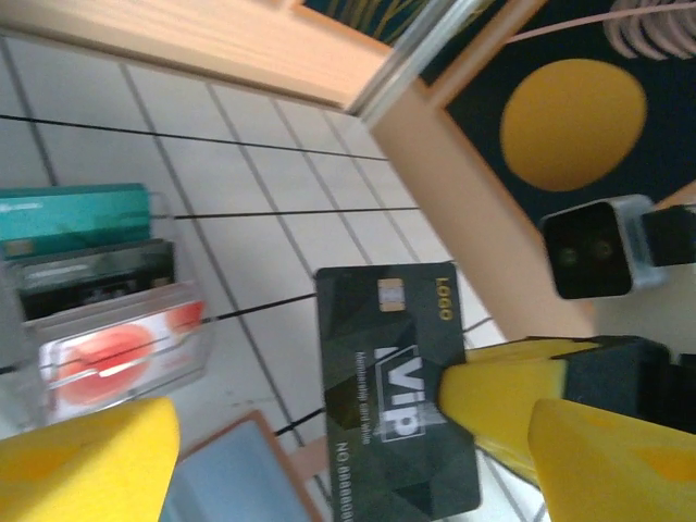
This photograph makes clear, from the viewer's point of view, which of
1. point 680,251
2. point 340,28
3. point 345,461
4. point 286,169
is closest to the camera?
point 345,461

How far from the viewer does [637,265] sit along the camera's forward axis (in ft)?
0.570

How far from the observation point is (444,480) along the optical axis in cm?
14.3

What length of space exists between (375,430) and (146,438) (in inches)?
3.08

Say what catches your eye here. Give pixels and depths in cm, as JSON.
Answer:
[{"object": "black VIP credit card", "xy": [392, 359], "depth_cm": 14.3}]

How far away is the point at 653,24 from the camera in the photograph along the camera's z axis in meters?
0.526

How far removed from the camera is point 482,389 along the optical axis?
141 mm

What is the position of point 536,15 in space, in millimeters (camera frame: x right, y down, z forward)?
(270, -350, 602)

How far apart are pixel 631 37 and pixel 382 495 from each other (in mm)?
642

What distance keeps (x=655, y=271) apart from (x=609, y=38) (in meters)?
0.526

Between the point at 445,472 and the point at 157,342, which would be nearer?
the point at 445,472

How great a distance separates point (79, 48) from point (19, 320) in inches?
13.13

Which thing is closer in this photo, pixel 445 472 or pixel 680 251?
pixel 445 472

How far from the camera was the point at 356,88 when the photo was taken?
0.740 m

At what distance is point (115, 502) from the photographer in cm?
7.1

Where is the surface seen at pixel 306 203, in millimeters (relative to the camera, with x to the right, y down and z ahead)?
(-46, -69, 503)

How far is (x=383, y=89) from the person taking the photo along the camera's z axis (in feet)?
2.419

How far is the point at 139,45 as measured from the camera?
0.472m
